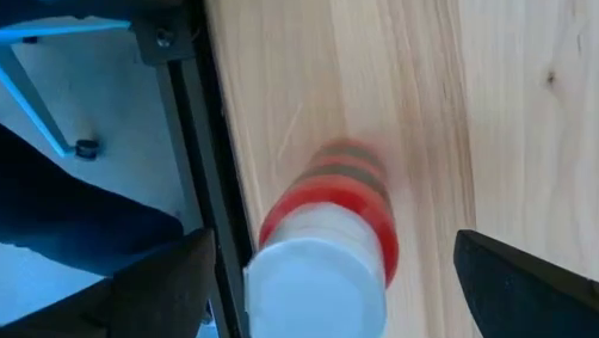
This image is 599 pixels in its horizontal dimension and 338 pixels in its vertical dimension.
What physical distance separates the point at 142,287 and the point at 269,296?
2.3 cm

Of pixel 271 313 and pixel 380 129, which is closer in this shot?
pixel 271 313

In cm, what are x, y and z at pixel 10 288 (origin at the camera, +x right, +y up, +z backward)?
(-97.5, -40.3, -129.1)

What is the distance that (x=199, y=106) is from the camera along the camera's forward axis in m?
0.17

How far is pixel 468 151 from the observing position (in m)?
0.15

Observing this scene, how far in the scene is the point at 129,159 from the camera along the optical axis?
1115mm

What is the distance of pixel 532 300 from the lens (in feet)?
0.24

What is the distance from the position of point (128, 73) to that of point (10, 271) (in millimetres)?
806

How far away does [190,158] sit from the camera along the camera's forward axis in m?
0.17

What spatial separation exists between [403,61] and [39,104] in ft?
3.74

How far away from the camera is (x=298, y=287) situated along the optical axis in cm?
6.7

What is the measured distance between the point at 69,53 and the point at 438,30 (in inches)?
47.26

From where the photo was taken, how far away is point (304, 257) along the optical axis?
0.217ft

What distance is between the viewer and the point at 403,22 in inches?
5.79

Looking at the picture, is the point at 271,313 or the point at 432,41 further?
the point at 432,41

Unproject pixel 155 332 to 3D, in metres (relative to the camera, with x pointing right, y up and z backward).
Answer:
(-0.027, -0.031, -0.073)

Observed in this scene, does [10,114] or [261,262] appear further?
[10,114]

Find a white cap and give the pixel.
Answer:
[321, 290]
